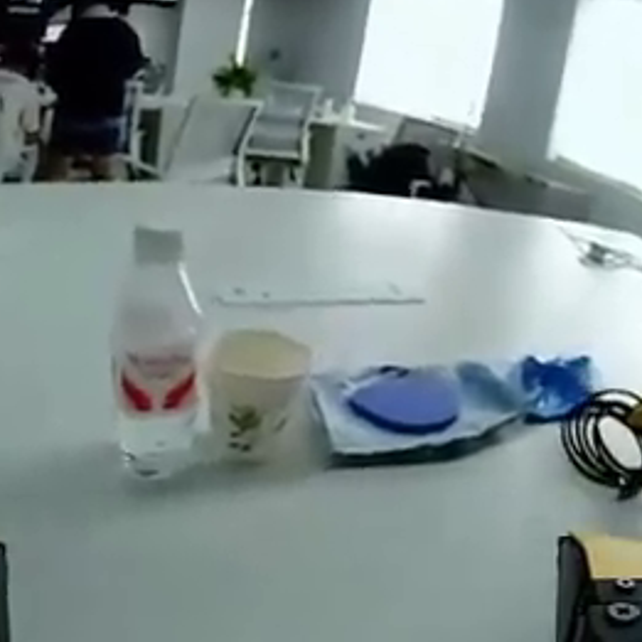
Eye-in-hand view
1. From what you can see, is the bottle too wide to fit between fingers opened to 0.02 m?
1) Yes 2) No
1
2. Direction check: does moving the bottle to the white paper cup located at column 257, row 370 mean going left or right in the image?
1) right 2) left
1
